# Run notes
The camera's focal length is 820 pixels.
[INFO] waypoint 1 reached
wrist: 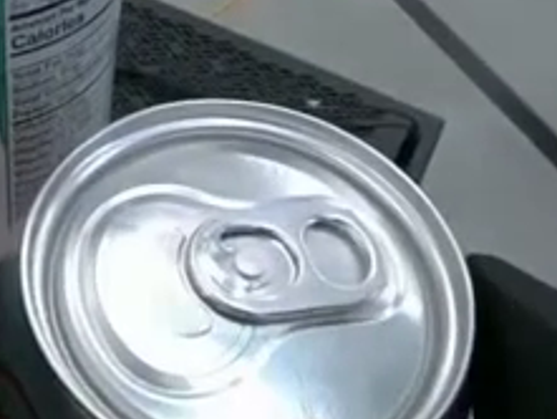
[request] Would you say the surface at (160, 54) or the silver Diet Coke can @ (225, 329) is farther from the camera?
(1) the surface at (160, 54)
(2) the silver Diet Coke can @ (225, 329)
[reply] (1)
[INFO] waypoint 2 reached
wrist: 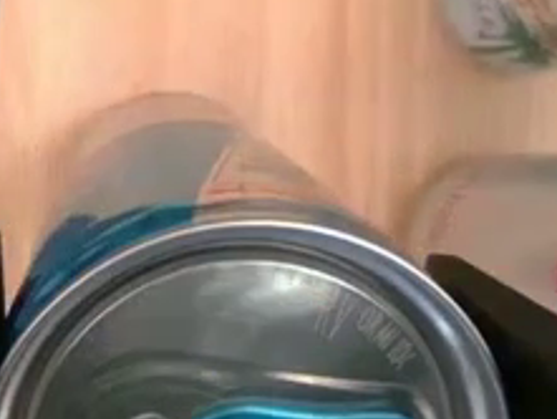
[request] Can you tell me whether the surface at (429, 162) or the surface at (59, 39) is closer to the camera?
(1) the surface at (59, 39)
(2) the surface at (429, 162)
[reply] (1)
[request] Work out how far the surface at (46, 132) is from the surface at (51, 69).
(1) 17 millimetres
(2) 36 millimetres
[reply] (1)
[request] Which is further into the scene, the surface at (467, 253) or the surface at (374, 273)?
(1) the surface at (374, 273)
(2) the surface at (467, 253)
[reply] (2)
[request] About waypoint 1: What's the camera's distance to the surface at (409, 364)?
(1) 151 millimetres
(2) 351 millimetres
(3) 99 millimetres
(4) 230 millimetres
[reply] (3)
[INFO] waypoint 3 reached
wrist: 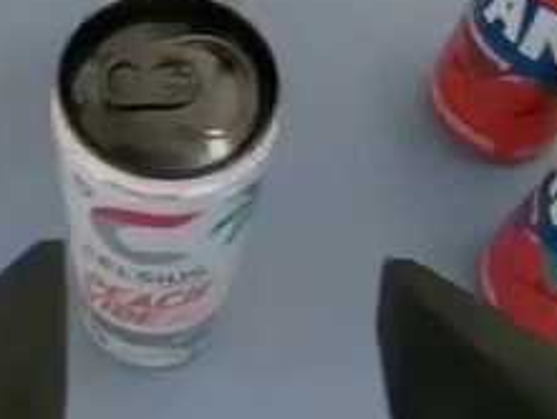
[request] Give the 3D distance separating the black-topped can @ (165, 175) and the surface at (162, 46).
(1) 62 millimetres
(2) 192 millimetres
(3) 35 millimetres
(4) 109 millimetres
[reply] (3)
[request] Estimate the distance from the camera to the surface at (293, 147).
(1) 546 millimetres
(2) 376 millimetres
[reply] (2)
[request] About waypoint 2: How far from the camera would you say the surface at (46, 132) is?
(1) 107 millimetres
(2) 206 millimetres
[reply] (2)
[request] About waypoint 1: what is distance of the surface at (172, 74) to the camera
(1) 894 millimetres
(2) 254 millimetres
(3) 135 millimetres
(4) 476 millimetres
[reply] (1)
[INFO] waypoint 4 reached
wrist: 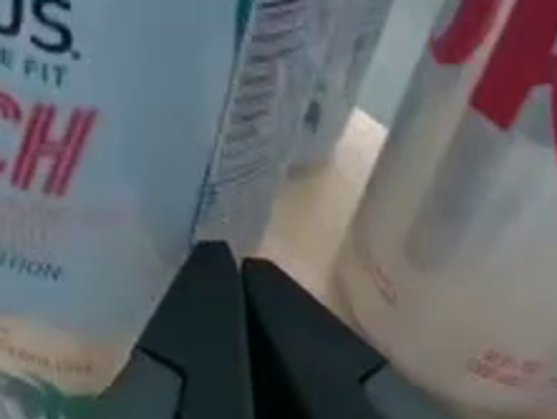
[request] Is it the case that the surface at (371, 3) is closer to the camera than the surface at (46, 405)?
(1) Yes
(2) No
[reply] (2)
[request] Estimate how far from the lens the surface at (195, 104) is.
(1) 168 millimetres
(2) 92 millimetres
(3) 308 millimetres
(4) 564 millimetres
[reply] (2)
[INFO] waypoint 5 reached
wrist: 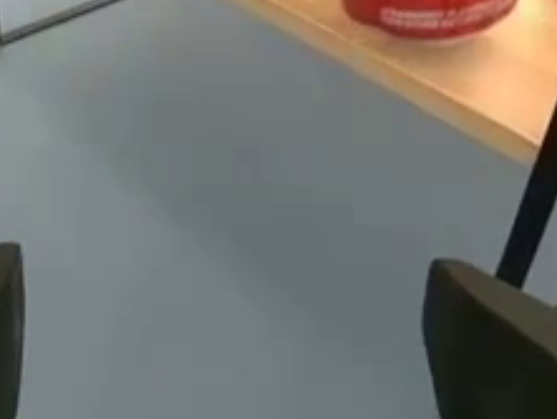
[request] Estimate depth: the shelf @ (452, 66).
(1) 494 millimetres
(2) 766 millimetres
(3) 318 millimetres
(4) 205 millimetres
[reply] (3)
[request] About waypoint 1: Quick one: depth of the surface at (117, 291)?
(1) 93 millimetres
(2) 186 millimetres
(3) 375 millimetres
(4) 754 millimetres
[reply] (1)
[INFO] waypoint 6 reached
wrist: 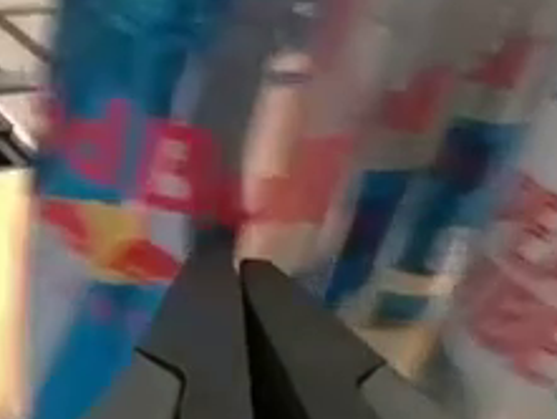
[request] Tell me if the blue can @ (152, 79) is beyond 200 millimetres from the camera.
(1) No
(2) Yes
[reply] (1)
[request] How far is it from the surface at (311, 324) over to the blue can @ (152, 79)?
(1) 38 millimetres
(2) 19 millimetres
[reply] (1)
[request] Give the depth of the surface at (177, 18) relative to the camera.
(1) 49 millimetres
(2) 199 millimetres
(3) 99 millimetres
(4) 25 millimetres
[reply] (3)
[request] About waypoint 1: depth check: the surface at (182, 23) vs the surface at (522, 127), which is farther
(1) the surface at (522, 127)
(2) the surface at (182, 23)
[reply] (1)
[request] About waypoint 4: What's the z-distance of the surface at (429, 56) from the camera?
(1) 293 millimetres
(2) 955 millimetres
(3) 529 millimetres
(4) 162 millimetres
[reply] (4)
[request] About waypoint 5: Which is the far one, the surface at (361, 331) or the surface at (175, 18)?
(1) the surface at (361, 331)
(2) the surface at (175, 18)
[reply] (2)
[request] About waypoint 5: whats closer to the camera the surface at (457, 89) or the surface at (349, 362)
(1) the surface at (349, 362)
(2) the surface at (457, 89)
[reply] (2)
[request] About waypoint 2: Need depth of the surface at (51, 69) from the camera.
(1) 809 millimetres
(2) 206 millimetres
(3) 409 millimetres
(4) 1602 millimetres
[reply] (2)
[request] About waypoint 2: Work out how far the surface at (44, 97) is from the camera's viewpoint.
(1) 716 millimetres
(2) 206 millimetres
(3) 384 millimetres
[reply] (2)
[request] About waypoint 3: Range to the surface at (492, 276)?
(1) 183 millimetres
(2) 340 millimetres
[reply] (2)
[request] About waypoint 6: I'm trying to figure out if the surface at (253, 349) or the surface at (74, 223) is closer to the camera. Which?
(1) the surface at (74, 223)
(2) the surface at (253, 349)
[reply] (2)
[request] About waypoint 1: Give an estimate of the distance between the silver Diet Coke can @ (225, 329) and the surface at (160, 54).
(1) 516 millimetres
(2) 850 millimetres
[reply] (2)
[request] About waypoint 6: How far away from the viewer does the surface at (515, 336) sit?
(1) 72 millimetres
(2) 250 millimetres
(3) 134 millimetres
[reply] (3)
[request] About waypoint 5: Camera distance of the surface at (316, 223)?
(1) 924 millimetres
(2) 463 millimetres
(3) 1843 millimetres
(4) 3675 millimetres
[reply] (2)
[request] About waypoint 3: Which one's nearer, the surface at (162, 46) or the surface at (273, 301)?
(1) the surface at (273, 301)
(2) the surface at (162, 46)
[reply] (2)
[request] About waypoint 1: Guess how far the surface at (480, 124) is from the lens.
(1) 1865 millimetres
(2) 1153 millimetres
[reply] (1)
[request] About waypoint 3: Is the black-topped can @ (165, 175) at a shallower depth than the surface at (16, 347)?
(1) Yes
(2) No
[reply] (2)
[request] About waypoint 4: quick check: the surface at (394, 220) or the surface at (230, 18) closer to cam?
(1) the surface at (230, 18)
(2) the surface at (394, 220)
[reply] (1)
